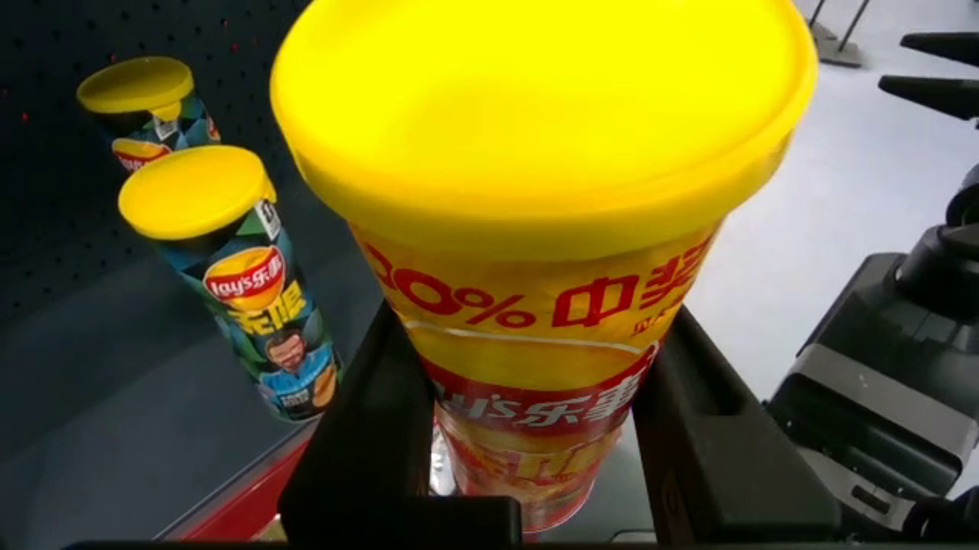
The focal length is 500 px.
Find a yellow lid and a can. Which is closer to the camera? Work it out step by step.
Yellow lid: at (514, 129), depth ≈ 5.0 cm
Can: at (138, 97), depth ≈ 32.9 cm
Comparison: 5.0 < 32.9
Closer to the camera: yellow lid
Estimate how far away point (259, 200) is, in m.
0.260
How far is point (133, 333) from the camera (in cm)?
45.0
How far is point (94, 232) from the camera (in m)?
0.474
